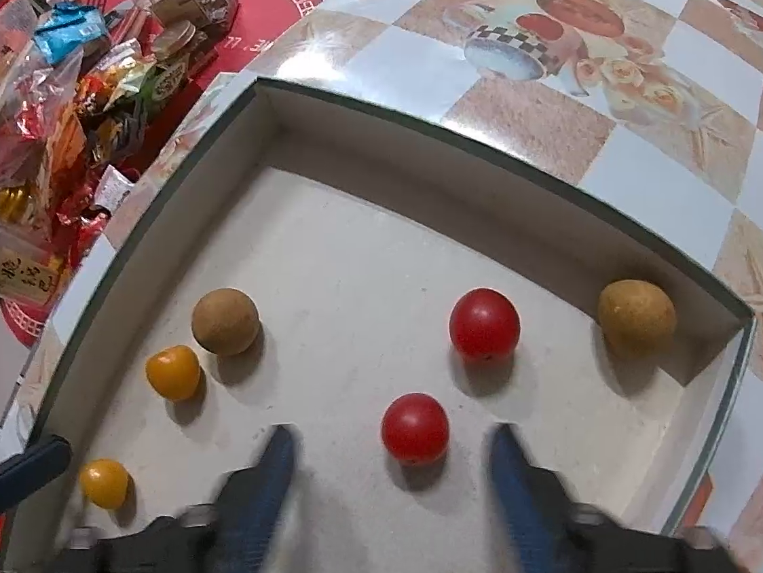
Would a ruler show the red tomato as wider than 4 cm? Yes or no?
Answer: no
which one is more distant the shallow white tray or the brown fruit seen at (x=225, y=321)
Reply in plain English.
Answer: I'd go with the shallow white tray.
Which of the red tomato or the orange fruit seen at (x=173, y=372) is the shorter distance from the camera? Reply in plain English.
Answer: That's the red tomato.
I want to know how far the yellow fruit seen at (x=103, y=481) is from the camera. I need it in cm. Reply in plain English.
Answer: Close to 13.0 cm.
